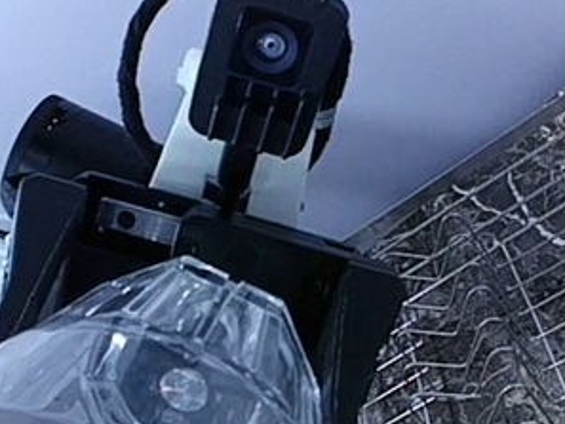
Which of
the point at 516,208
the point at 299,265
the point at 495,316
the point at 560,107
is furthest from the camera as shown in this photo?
the point at 560,107

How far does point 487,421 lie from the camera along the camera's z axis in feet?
1.522

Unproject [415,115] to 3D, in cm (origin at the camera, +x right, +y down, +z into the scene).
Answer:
(14.8, -11.0, 71.6)

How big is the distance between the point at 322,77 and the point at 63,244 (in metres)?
0.083

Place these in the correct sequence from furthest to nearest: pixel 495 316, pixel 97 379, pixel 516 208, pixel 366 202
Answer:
pixel 366 202 > pixel 516 208 > pixel 495 316 > pixel 97 379

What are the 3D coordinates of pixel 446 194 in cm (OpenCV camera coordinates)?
(17.7, -2.0, 69.2)

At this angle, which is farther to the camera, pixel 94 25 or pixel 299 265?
pixel 94 25

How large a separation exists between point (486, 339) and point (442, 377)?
49 millimetres

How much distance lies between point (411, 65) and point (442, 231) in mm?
184

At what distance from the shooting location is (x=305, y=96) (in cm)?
18.2

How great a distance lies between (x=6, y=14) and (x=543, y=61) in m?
0.590

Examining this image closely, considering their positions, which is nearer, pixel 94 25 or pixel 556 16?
pixel 94 25

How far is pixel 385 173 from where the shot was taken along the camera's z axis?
74.4cm

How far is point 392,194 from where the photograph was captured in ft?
2.480

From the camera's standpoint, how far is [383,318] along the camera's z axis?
17.8cm

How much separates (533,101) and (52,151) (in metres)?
0.619

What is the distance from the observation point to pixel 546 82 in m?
0.724

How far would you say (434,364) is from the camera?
1.778ft

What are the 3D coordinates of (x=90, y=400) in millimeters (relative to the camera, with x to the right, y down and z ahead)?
(-24, 23, 77)

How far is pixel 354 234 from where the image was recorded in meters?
0.762

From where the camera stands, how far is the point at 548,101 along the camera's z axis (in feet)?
2.410

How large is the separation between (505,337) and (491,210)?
0.530 feet

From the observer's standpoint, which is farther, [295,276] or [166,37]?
[166,37]
